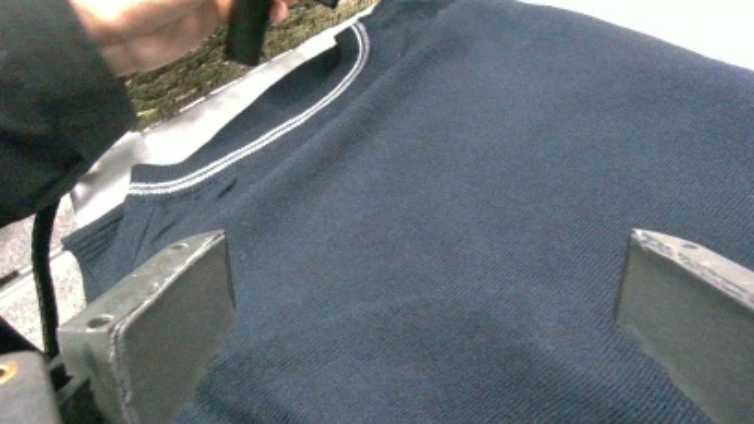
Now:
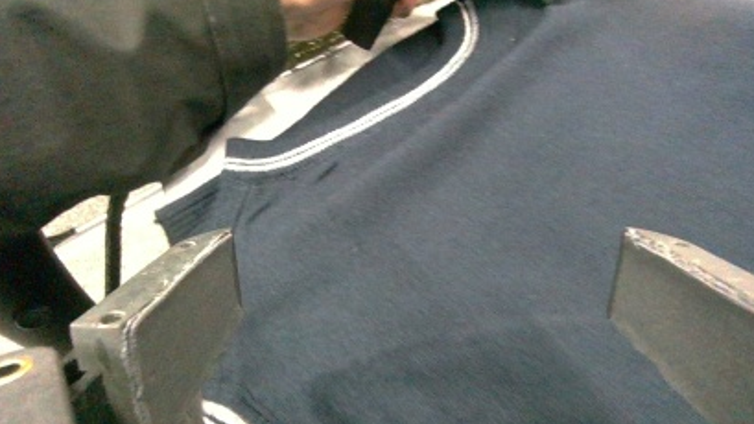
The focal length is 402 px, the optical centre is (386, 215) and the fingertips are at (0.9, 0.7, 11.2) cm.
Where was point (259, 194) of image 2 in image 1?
[163, 215]
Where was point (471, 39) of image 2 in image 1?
[363, 58]
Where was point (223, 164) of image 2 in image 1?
[128, 190]
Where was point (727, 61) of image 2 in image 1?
[567, 66]
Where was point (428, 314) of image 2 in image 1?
[301, 306]
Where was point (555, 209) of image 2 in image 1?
[421, 204]
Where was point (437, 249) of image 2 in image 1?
[316, 249]
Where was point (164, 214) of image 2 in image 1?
[71, 241]
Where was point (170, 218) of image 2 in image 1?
[77, 244]
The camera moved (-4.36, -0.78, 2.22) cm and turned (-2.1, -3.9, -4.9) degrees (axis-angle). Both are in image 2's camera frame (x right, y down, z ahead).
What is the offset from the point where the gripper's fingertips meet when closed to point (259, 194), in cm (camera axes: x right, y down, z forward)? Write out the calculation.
Match in image 1: (163, 215)
Lens distortion: small
Corrected for the turn = (163, 215) rotated by (2.1, 3.9, 4.9) degrees = (199, 183)
Disparity in x = 199 - 259 = -60 px
Pixels from centre = 199 - 386 = -187 px
Depth = (focal length · move right - pixels from centre · move ahead) / disparity = (402 · (-4.36) - (-187) · 2.22) / (-60) = (-1752.72 - (-415.14)) / (-60) = -1337.58 / (-60) = 22.3 cm
Right of the camera = (x - centre x) · depth / focal length = (259 - 386) · 22.3 / 402 = -7.0 cm
Down from the camera = (y - centre y) · depth / focal length = (194 - 215) · 22.3 / 402 = -1.2 cm
Offset = (right, down, depth) - fingertips = (-7.0, -1.2, 22.3) - (0.9, 0.7, 11.2) = (-7.9, -1.9, 11.1) cm
Between the fingers? no
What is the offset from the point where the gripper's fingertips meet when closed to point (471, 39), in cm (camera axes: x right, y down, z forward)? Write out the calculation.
Match in image 1: (363, 58)
Lens distortion: small
Corrected for the turn = (363, 58) rotated by (2.1, 3.9, 4.9) degrees = (405, 41)
Disparity in x = 405 - 471 = -66 px
Pixels from centre = 405 - 386 = 19 px
Depth = (focal length · move right - pixels from centre · move ahead) / disparity = (402 · (-4.36) - 19 · 2.22) / (-66) = (-1752.72 - 42.18) / (-66) = -1794.9 / (-66) = 27.2 cm
Right of the camera = (x - centre x) · depth / focal length = (471 - 386) · 27.2 / 402 = 5.8 cm
Down from the camera = (y - centre y) · depth / focal length = (39 - 215) · 27.2 / 402 = -11.9 cm
Offset = (right, down, depth) - fingertips = (5.8, -11.9, 27.2) - (0.9, 0.7, 11.2) = (4.9, -12.6, 16.0) cm
Between the fingers? no
